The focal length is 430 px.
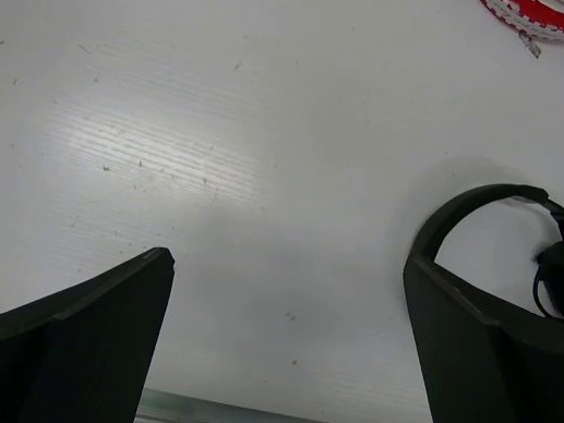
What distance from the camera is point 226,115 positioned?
35.0 cm

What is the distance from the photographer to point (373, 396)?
1.225 feet

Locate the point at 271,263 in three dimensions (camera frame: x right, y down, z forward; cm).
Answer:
(-0.9, 4.3, 35.7)

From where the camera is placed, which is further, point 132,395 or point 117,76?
point 117,76

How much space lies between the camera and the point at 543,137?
39.4 cm

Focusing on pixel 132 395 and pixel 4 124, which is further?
pixel 4 124

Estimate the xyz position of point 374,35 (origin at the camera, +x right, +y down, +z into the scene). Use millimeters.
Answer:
(81, -153, 368)

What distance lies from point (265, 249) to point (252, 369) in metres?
0.100

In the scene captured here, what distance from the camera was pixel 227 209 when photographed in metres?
0.351

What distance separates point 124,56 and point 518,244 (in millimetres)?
382

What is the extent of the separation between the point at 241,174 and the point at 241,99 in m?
0.061

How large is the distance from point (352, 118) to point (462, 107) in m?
0.105

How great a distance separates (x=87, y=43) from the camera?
1.093 feet

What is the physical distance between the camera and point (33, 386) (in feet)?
0.253

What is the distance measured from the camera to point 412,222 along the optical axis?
1.232ft

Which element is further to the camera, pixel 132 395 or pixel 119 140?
pixel 119 140

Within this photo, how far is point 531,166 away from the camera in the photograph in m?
0.393

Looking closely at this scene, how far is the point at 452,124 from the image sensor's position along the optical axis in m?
0.380

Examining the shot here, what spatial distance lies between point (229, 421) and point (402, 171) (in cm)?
25.8

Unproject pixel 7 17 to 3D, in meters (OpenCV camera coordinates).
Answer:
(-0.203, -0.143, 0.325)

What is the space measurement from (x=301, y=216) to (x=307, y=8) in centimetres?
17.5
